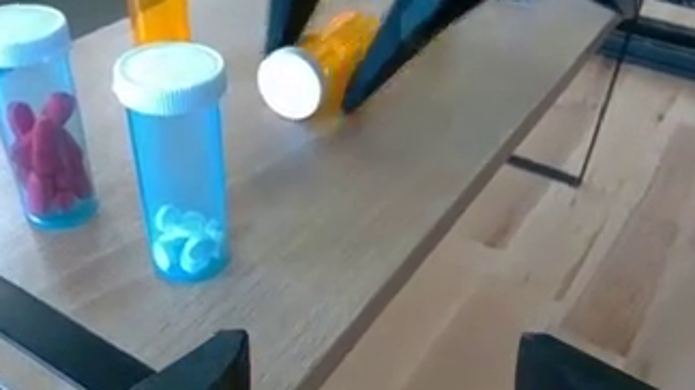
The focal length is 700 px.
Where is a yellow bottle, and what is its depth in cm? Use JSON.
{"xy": [307, 69], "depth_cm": 25.4}
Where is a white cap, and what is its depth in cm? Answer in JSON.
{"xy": [16, 35], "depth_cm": 18.6}
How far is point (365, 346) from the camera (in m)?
0.381
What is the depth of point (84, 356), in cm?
13.5
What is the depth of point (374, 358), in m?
0.375
